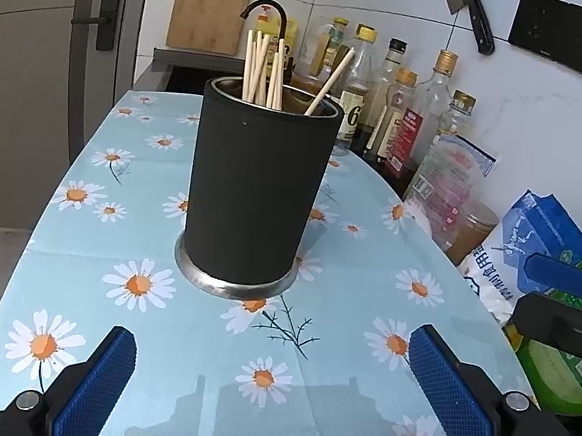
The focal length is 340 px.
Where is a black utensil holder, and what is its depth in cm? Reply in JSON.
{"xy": [253, 191], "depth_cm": 23.6}
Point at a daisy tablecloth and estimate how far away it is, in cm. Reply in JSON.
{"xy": [217, 395], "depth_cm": 21.1}
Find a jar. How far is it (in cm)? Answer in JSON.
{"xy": [469, 231], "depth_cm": 36.4}
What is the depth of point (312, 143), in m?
0.224
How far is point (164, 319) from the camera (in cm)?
25.1
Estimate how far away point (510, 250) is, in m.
0.303
